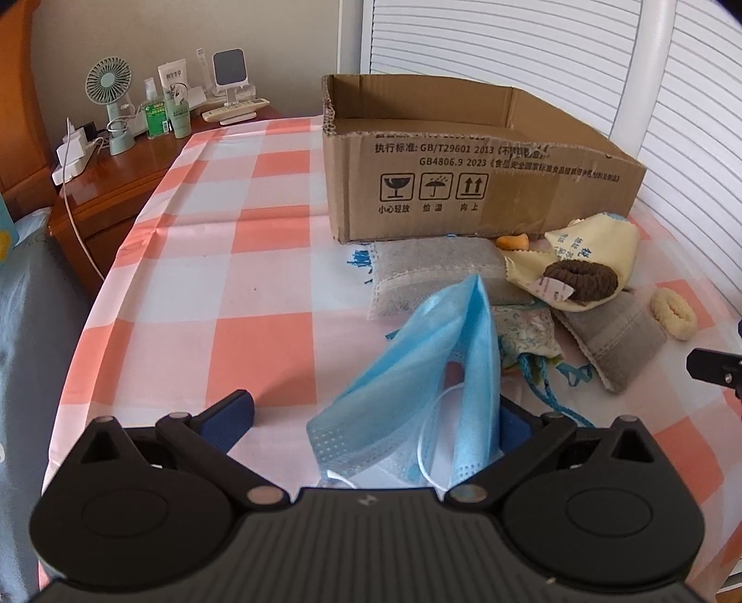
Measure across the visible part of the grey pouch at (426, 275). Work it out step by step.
Real size ~ 7.7 cm
Endpoints: (372, 280), (505, 268)
Apparent size = sqrt((505 - 372)**2 + (280 - 268)**2) = 134 px
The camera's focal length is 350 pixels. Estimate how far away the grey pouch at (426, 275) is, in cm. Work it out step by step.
Depth = focal length * real size / apparent size = 350 * 7.7 / 134 = 20.1 cm
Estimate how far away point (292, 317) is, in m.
0.186
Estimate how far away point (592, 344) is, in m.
0.164
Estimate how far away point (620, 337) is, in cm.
16.2
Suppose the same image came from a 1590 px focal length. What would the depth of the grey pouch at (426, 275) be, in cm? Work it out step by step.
Depth = focal length * real size / apparent size = 1590 * 7.7 / 134 = 91.4 cm
